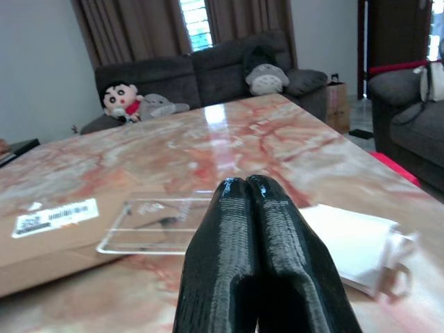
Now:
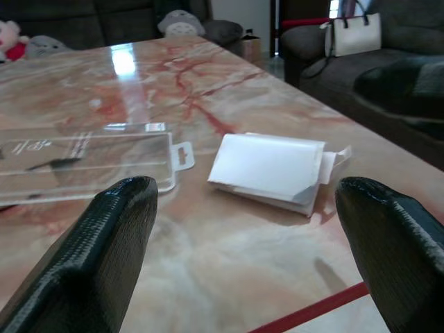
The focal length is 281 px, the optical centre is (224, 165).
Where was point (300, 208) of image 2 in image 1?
[362, 288]
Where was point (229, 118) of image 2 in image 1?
[304, 187]
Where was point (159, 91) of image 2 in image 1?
[245, 155]
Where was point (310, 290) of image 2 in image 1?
out of view
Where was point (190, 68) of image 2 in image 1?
[272, 131]
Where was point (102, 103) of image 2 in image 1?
[198, 166]
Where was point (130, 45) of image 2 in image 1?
[222, 106]
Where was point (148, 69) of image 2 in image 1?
[235, 132]
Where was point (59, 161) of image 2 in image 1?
[167, 219]
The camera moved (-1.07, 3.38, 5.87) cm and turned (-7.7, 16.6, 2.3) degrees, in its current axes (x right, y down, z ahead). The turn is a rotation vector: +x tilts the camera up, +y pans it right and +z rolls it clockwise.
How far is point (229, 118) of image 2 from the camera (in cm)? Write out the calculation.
Same point in image 1: (304, 187)
Lens distortion: small
Without the rotation = (304, 187) rotated by (7.7, -16.6, -2.3) degrees = (220, 147)
Parallax in y = 147 - 118 = 29 px
Pixels from centre = 147 - 165 = -18 px
Depth = (focal length * move down - pixels from centre * move ahead) / parallax = (281 * 3.38 - (-18) * 5.87) / 29 = (949.78 - (-105.66)) / 29 = 1055.44 / 29 = 36.4 cm
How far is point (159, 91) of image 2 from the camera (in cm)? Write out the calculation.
Same point in image 1: (245, 155)
Lens distortion: small
Without the rotation = (245, 155) rotated by (7.7, -16.6, -2.3) degrees = (161, 117)
Parallax in y = 117 - 91 = 26 px
Pixels from centre = 117 - 165 = -48 px
Depth = (focal length * move down - pixels from centre * move ahead) / parallax = (281 * 3.38 - (-48) * 5.87) / 26 = (949.78 - (-281.76)) / 26 = 1231.54 / 26 = 47.4 cm
